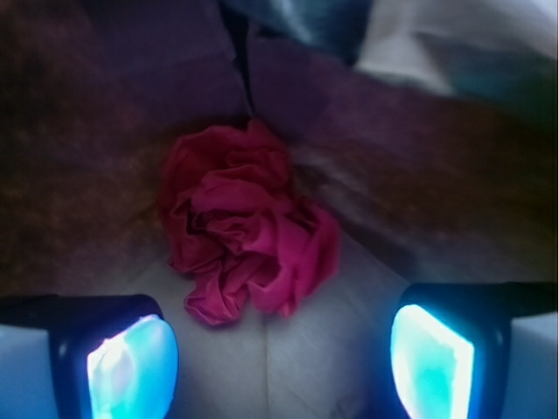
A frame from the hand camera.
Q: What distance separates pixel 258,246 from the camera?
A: Approx. 7.9 cm
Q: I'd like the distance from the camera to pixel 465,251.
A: Approx. 10.1 cm
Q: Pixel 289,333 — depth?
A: Approx. 9.9 cm
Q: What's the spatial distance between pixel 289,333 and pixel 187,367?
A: Approx. 3.7 cm
